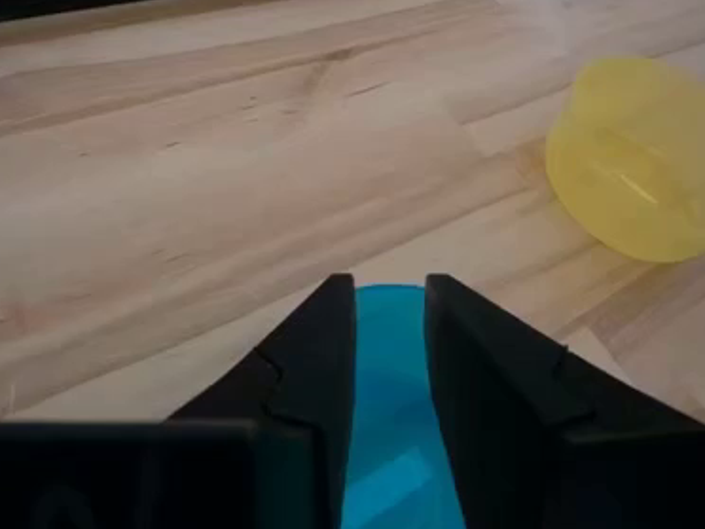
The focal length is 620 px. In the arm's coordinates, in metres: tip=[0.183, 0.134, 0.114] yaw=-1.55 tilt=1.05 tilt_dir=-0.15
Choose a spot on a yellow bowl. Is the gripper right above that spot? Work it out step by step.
Yellow bowl: at (660, 165)
Where the gripper would land: (258, 486)
Offset right in the picture ≈ 0.227 m
Offset up in the picture ≈ 0.194 m
Picture right, in the arm's axes = (cos(yaw), sin(yaw)) = (cos(-1.55), sin(-1.55)) = (0.021, -1.000)
Picture up, in the arm's axes = (-sin(yaw), cos(yaw)) = (1.000, 0.021)
Move = offset right · picture right + offset up · picture up = 0.227 · (0.021, -1.000) + 0.194 · (1.000, 0.021) = (0.199, -0.223) m
Target = tip + move = (0.183, 0.134) + (0.199, -0.223) = (0.382, -0.089) m
Distance to move = √(0.199² + (-0.223)²) = 0.299 m
Lined up (within 0.02 m)? 0.299 ≥ 0.02, so no
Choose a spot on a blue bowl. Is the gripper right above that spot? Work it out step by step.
Blue bowl: at (398, 499)
Where the gripper would land: (258, 486)
Offset right in the picture ≈ 0.050 m
Offset up in the picture ≈ 0.000 m
Picture right, in the arm's axes = (cos(yaw), sin(yaw)) = (cos(-1.55), sin(-1.55)) = (0.021, -1.000)
Picture up, in the arm's axes = (-sin(yaw), cos(yaw)) = (1.000, 0.021)
Move = offset right · picture right + offset up · picture up = 0.050 · (0.021, -1.000) + 0.000 · (1.000, 0.021) = (0.001, -0.050) m
Target = tip + move = (0.183, 0.134) + (0.001, -0.050) = (0.184, 0.084) m
Distance to move = √(0.001² + (-0.050)²) = 0.050 m
Lined up (within 0.02 m)? 0.050 ≥ 0.02, so no
